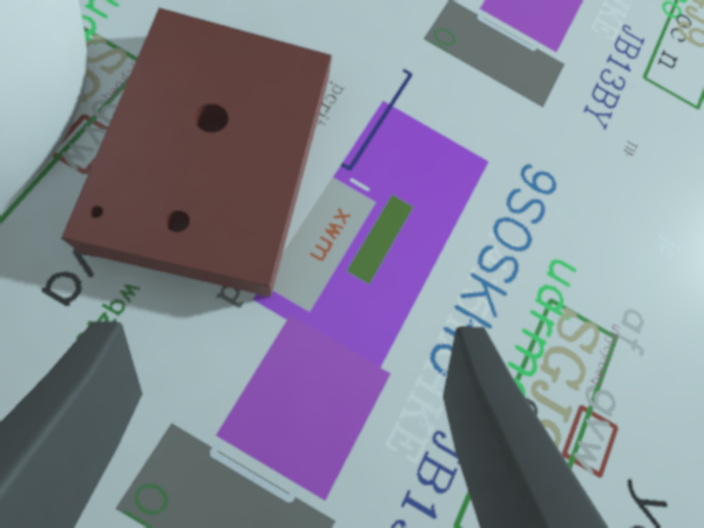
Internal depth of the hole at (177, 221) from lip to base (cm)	1 cm
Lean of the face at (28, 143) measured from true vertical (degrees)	10 degrees
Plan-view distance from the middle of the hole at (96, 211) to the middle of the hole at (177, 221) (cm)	3 cm
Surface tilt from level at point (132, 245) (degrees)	1 degree
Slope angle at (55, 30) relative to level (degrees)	84 degrees
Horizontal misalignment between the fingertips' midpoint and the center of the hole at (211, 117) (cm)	11 cm
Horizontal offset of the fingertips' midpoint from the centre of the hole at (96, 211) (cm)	9 cm
